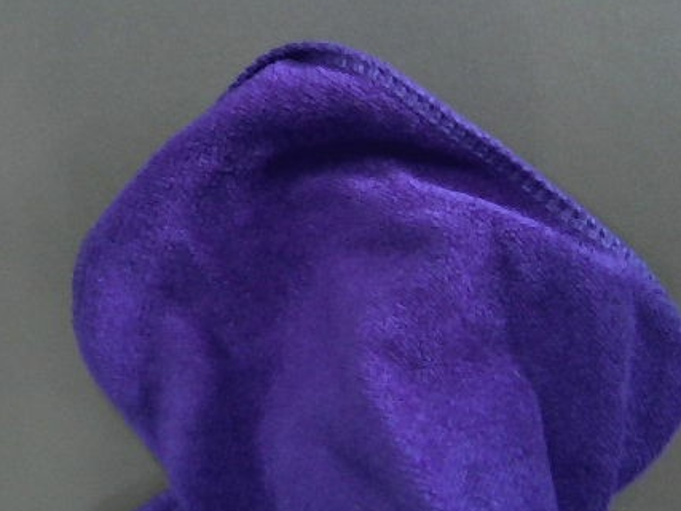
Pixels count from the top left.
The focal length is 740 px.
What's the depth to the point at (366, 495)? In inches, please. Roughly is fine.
6
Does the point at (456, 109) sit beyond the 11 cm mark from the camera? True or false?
true
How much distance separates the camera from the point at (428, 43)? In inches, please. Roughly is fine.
8
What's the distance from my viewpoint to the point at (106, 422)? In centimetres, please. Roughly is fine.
21
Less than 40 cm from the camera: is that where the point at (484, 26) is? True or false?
true
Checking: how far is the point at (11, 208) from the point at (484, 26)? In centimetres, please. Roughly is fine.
14
